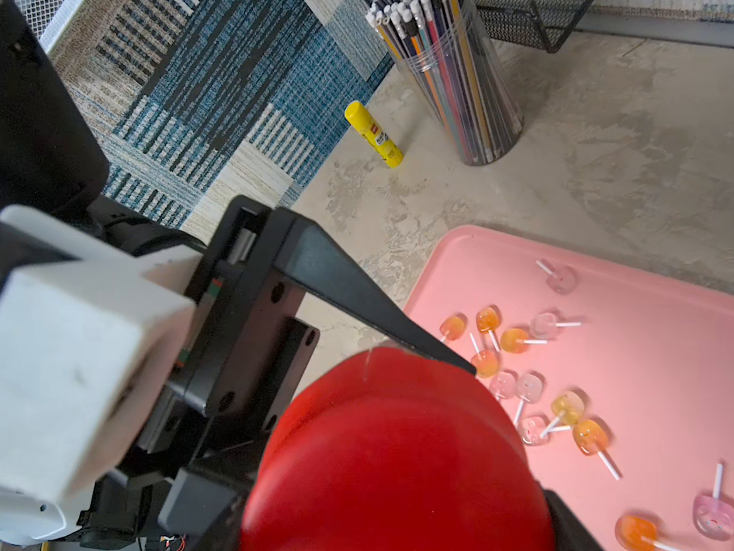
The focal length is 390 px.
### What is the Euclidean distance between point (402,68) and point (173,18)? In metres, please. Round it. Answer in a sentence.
That's roughly 0.37 m.

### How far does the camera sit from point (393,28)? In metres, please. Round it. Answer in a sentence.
It's about 0.35 m away.

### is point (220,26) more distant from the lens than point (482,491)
Yes.

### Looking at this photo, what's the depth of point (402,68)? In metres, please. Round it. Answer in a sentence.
I'd say 0.39 m.

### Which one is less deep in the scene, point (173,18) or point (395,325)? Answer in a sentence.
It's point (395,325).

